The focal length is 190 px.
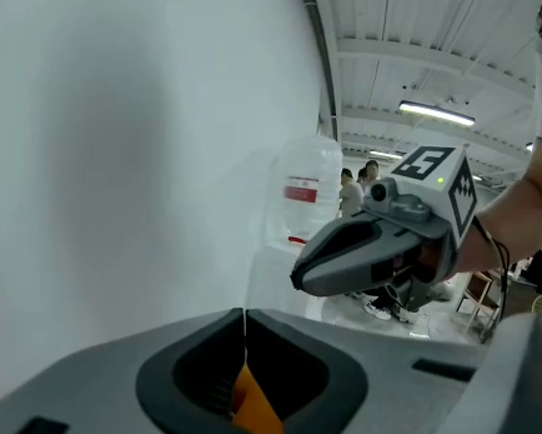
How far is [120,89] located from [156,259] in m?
0.395

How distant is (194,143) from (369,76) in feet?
10.926

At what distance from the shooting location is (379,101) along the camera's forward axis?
3202 millimetres

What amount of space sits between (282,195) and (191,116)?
2.012 feet

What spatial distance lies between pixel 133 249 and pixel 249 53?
80.8cm

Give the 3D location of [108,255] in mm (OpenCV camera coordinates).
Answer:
(-326, 80, 294)

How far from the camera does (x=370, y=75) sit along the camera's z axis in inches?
95.59

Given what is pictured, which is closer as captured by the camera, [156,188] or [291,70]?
[156,188]

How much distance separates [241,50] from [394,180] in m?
0.730

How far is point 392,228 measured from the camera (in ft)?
0.518

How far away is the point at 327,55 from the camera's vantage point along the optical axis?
1953 mm

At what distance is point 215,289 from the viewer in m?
0.720

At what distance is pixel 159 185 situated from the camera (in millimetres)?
393

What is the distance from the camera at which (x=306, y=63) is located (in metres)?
1.417

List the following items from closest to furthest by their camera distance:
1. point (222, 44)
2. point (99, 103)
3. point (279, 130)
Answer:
point (99, 103)
point (222, 44)
point (279, 130)

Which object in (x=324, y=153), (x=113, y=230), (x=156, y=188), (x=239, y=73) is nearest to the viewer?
(x=113, y=230)

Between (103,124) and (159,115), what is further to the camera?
(159,115)

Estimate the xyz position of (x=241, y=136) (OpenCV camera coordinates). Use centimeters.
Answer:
(-10.8, -31.1, 69.2)

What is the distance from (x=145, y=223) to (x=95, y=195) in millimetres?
134

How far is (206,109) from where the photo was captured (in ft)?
1.586

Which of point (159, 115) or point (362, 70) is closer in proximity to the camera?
point (159, 115)

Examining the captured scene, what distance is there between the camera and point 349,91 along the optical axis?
309.1 cm

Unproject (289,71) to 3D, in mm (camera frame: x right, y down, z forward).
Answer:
(142, -934, 1056)
